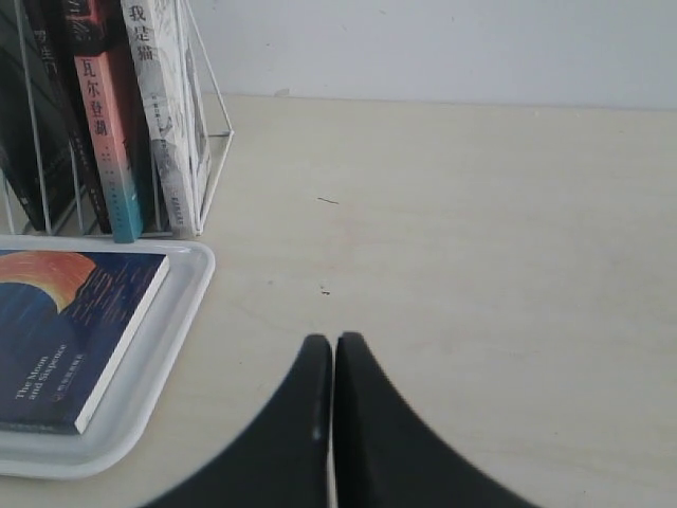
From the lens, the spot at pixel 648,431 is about two hundred ninety millimetres away.
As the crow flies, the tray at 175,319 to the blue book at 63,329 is sixty-nine millimetres.
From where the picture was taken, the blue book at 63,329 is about three hundred forty-six millimetres away.
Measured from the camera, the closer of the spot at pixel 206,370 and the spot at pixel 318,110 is the spot at pixel 206,370.
